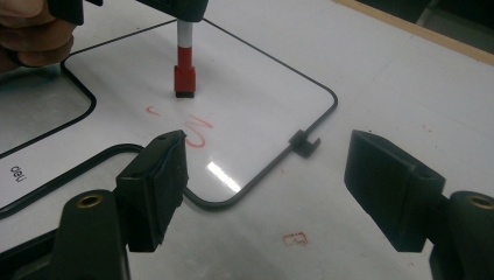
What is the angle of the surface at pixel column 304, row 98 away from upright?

90°

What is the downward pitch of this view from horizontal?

49°

